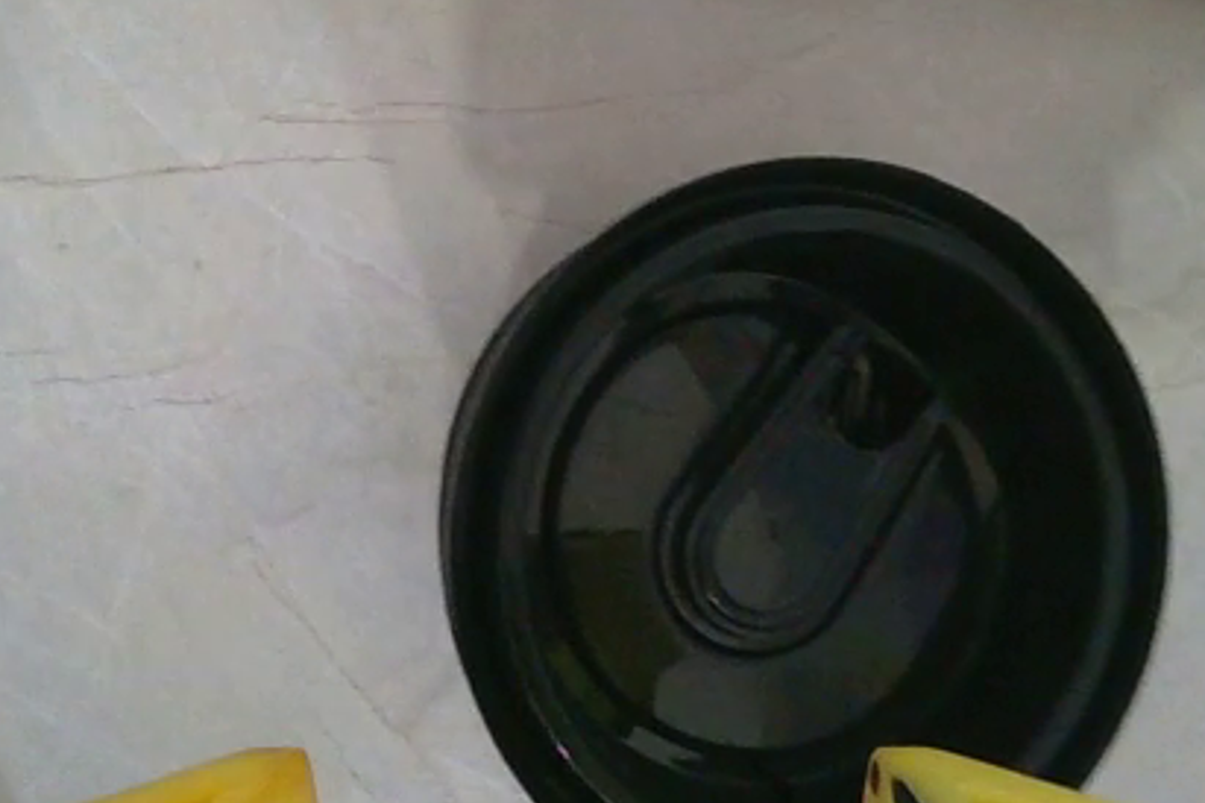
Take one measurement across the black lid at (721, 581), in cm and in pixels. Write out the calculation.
Actual size ≈ 9.7 cm
Edges: (486, 728), (1113, 337)
Size in pixels = √((1113 − 486)² + (728 − 337)²) = 739 px
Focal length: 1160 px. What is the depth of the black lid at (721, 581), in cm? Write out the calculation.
Depth = focal length × actual size ÷ size in pixels = 1160 × 9.7 ÷ 739 = 15.2 cm
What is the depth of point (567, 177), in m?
0.183
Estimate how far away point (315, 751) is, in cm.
19.3
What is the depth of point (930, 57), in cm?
18.3
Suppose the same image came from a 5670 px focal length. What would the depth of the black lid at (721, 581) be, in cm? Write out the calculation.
Depth = focal length × actual size ÷ size in pixels = 5670 × 9.7 ÷ 739 = 74.4 cm
